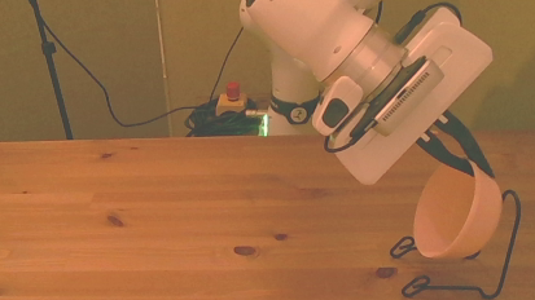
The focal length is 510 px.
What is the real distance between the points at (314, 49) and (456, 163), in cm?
21.0
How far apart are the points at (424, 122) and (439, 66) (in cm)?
6.1
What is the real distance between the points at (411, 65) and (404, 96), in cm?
3.4
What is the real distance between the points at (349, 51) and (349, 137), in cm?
9.9
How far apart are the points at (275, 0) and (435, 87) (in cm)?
19.9
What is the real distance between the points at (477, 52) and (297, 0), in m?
0.20
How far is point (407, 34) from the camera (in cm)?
56.2
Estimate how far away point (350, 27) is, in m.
0.54
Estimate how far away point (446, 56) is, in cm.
55.4
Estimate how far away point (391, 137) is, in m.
0.58
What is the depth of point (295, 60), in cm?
57.5
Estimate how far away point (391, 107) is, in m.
0.57
